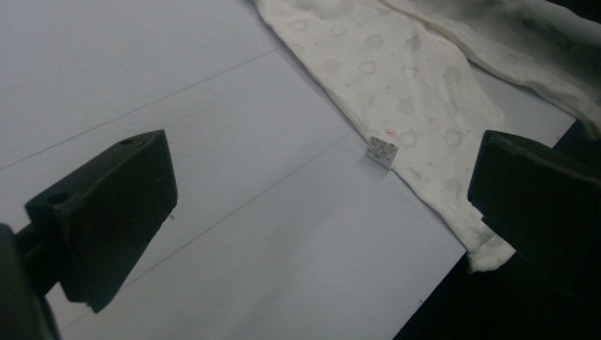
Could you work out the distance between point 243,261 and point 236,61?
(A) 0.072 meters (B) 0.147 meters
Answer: (B) 0.147 meters
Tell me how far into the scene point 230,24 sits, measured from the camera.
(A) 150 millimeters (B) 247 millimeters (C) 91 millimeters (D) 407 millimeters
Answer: (B) 247 millimeters
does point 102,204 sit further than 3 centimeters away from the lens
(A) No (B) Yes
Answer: (B) Yes
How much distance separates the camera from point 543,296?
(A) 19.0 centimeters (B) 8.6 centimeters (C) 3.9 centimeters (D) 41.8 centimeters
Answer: (A) 19.0 centimeters
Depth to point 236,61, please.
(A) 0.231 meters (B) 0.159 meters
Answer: (A) 0.231 meters
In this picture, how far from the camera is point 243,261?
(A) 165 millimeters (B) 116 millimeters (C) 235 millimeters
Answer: (A) 165 millimeters
